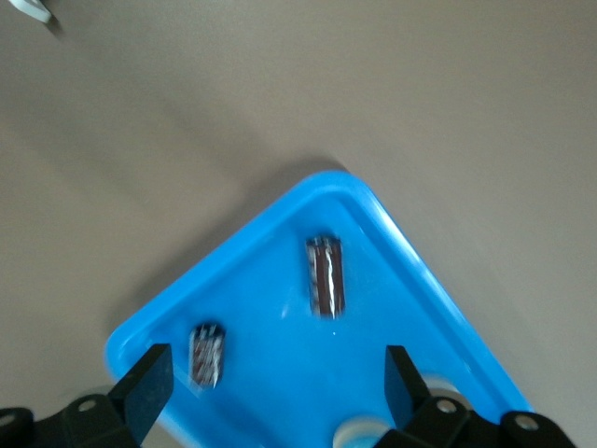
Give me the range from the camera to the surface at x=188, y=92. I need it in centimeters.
27.5 cm
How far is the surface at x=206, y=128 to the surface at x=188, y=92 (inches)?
1.1 in
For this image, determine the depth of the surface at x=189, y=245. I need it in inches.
12.1 in
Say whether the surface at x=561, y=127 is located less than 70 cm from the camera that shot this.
yes
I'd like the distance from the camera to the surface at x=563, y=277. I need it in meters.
0.322 m
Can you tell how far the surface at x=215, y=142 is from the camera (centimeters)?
28.5 cm
